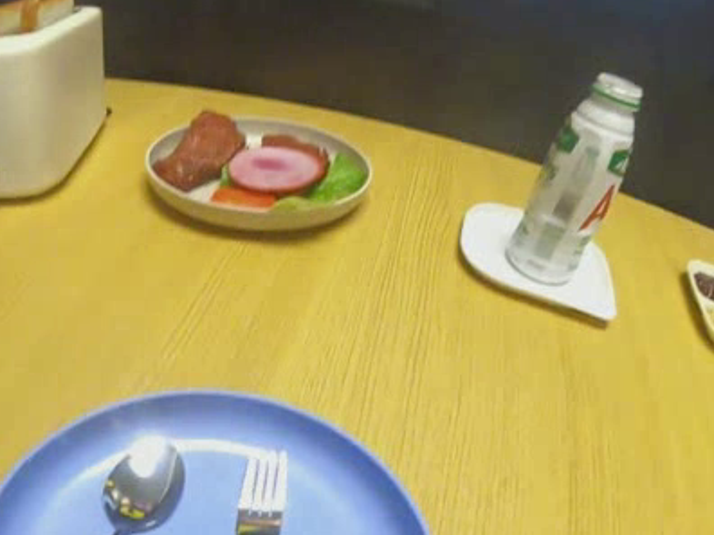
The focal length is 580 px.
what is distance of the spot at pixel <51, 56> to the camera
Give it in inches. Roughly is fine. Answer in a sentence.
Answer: Looking through the camera, the spot at pixel <51, 56> is about 15 in away.
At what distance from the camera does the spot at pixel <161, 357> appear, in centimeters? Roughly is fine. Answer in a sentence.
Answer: The z-distance from the camera to the spot at pixel <161, 357> is 32 cm.
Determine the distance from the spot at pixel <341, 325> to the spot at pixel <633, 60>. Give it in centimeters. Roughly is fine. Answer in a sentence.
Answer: The 3D distance between the spot at pixel <341, 325> and the spot at pixel <633, 60> comes to 51 cm.
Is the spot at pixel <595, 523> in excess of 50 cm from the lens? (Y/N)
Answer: N.
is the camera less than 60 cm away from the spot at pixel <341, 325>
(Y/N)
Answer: Y.
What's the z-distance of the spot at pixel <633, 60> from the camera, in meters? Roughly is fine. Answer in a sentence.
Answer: The distance between the lens and the spot at pixel <633, 60> is 0.58 m.
